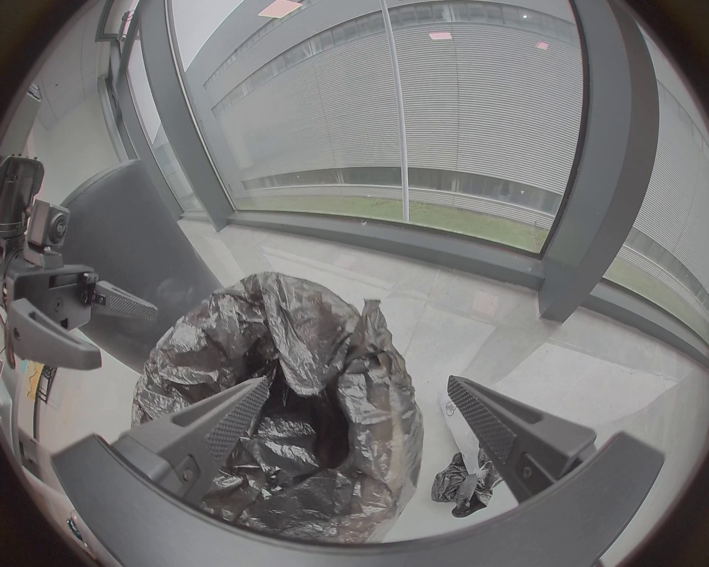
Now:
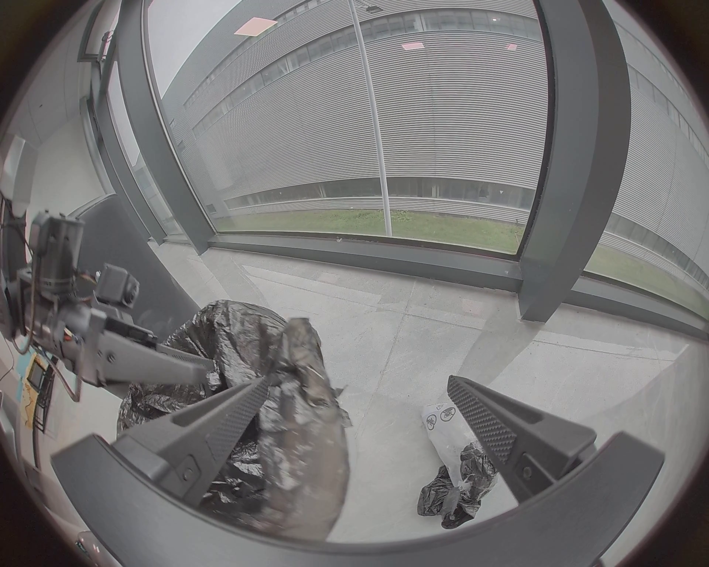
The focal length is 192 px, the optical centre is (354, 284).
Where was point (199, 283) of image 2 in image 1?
[216, 260]
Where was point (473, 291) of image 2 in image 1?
[495, 285]
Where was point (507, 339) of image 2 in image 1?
[525, 335]
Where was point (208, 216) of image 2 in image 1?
[228, 194]
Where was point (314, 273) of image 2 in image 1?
[335, 255]
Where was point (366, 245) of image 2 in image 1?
[389, 231]
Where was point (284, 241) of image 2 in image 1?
[305, 222]
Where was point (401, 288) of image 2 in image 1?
[423, 276]
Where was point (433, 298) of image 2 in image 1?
[455, 288]
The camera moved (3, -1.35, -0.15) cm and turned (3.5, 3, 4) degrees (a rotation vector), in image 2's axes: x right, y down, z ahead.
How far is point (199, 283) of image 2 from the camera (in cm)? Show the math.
In image 1: (216, 260)
Lens distortion: too large to triangulate
Estimated depth ≈ 71.5 cm
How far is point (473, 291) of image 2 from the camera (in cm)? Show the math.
In image 1: (495, 285)
Lens distortion: too large to triangulate
Estimated depth ≈ 41.9 cm
